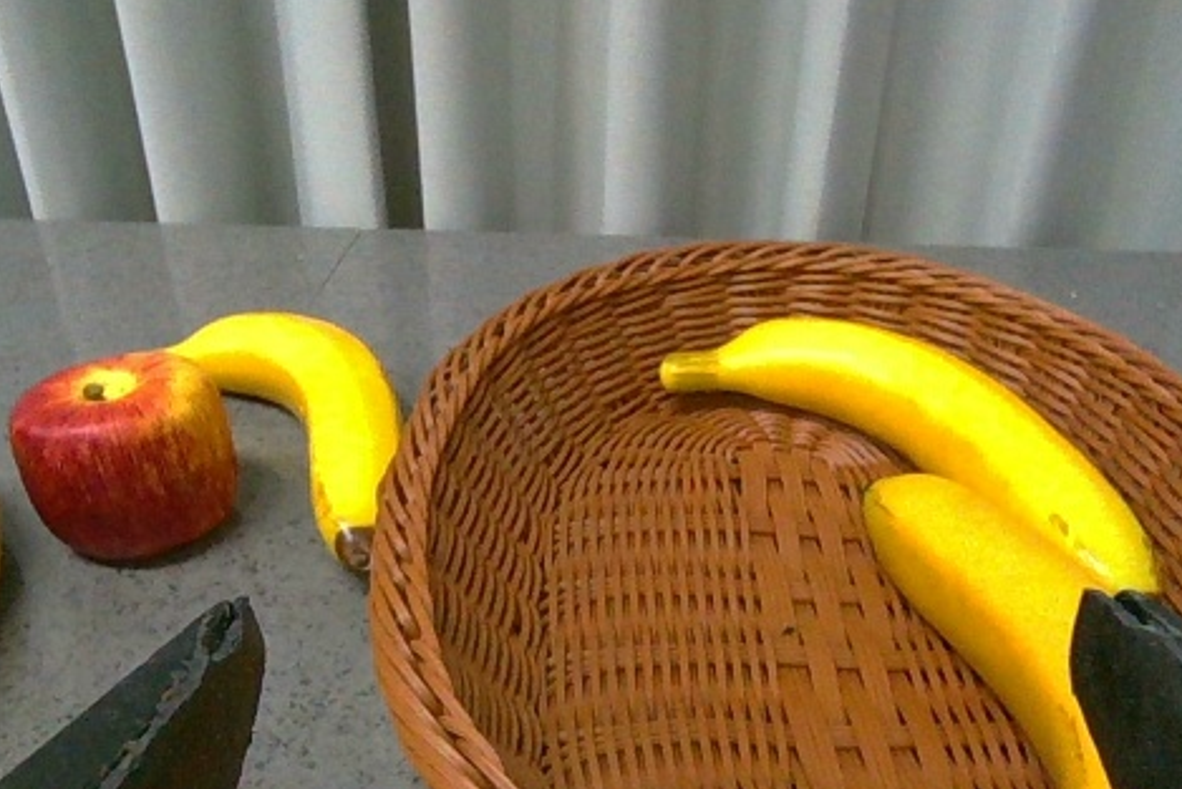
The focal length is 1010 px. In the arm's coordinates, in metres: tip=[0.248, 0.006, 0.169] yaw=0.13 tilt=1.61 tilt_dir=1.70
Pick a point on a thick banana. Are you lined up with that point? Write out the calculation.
Thick banana: at (1021, 649)
Spot straight below the gripper: below the image
Gap right in the image ≈ 0.112 m
Gap up in the image ≈ 0.125 m
Image right, in the arm's axes = (cos(yaw), sin(yaw)) = (cos(0.13), sin(0.13)) = (0.992, 0.130)
Image up, in the arm's axes = (-sin(yaw), cos(yaw)) = (-0.130, 0.992)
Move = gap right · image right + gap up · image up = 0.112 · (0.992, 0.130) + 0.125 · (-0.130, 0.992) = (0.095, 0.139) m
New position = tip + move = (0.248, 0.006) + (0.095, 0.139) = (0.343, 0.145) m
Length of the move = √(0.095² + 0.139²) = 0.168 m
Lined up (within 0.02 m)? 0.168 ≥ 0.02, so no
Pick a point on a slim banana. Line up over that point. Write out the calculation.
Slim banana: at (933, 412)
Spot straight below the gripper: below the image
Gap right in the image ≈ 0.125 m
Gap up in the image ≈ 0.237 m
Image right, in the arm's axes = (cos(yaw), sin(yaw)) = (cos(0.13), sin(0.13)) = (0.992, 0.130)
Image up, in the arm's axes = (-sin(yaw), cos(yaw)) = (-0.130, 0.992)
Move = gap right · image right + gap up · image up = 0.125 · (0.992, 0.130) + 0.237 · (-0.130, 0.992) = (0.093, 0.251) m
New position = tip + move = (0.248, 0.006) + (0.093, 0.251) = (0.341, 0.257) m
Length of the move = √(0.093² + 0.251²) = 0.268 m
Already lined up (within 0.02 m)? 0.268 ≥ 0.02, so no
